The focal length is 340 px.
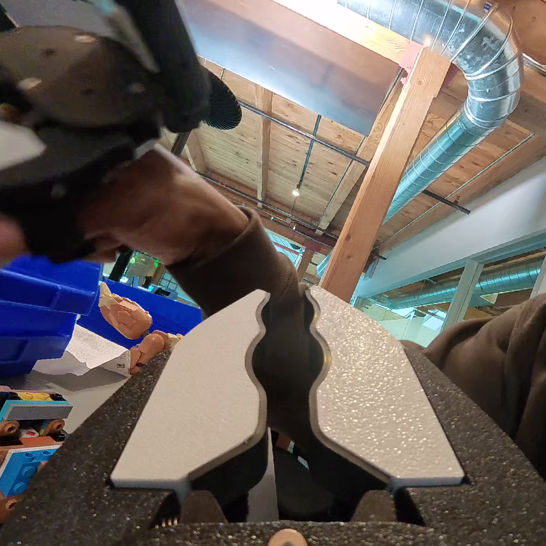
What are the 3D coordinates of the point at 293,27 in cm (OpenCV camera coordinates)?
(14.3, -147.2, 236.0)

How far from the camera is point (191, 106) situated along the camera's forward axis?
202 mm

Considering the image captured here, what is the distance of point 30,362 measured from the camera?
0.338 metres

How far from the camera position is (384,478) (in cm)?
5.8

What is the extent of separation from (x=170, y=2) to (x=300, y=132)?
12.761ft

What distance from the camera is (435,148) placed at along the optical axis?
8.307ft

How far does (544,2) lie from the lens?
7.176ft

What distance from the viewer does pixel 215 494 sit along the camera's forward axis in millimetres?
63

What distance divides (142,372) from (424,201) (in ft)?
16.642

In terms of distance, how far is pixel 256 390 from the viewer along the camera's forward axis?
0.259ft

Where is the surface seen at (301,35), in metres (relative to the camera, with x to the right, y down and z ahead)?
(0.193, -1.425, 2.350)

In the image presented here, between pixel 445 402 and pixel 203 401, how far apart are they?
2.18 inches

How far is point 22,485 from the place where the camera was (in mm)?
155

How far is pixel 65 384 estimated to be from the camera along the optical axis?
1.224ft

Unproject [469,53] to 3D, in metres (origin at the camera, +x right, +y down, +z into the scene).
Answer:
(0.965, -1.033, 1.782)

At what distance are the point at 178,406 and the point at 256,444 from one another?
21 mm
